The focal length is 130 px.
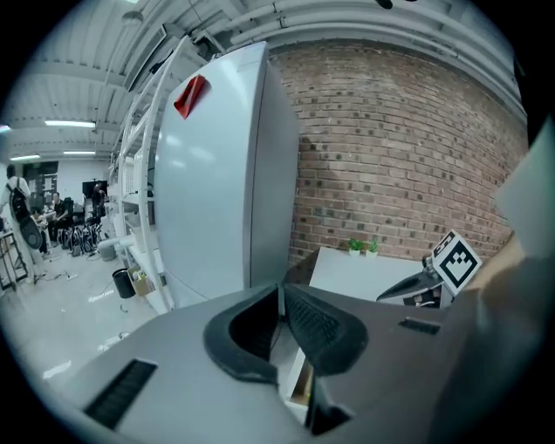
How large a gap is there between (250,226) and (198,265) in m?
0.229

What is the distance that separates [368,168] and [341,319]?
858 millimetres

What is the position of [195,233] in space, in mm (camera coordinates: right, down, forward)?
(-239, 33, 349)

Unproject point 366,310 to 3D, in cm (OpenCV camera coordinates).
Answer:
(5.0, 5.0, 5.7)

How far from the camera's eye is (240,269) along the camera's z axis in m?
0.311

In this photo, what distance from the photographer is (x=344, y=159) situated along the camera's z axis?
692 mm

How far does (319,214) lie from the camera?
31.55 inches

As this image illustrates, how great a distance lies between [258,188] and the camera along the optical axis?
0.342 m

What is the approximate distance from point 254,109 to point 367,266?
0.783 meters

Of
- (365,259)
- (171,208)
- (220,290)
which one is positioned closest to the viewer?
(220,290)

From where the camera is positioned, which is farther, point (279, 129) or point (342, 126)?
point (342, 126)

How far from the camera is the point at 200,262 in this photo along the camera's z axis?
0.363m

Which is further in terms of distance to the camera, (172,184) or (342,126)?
(342,126)

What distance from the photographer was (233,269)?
0.318 m

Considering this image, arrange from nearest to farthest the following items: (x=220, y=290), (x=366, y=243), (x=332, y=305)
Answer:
(x=332, y=305)
(x=220, y=290)
(x=366, y=243)

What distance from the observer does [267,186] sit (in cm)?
39.4

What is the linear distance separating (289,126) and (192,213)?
52.0cm

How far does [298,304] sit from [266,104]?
1.454 feet

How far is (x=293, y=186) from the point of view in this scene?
2.353ft

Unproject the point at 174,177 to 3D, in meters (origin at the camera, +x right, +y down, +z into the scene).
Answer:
(-0.344, -0.149, 0.360)

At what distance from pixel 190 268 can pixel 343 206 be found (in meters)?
0.818

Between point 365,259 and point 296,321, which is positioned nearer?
point 296,321

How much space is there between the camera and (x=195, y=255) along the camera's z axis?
1.207 feet
